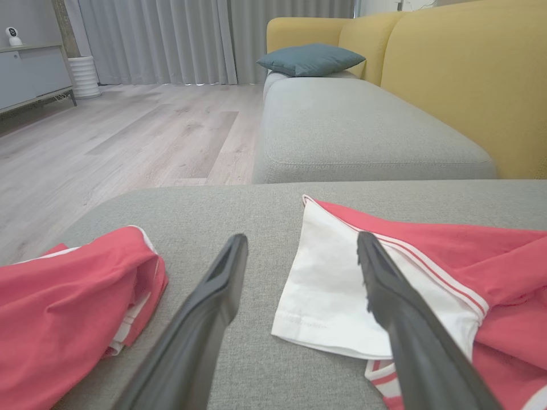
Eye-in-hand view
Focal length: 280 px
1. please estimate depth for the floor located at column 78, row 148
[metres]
About 1.660 m.
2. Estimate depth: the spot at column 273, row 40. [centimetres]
Its depth is about 258.0 cm.
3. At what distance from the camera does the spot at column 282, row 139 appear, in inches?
26.3 in or so.
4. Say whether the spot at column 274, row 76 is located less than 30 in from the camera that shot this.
no
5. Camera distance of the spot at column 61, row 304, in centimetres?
Around 17.2 cm.
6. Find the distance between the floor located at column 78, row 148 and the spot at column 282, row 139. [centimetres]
roughly 150.2 cm
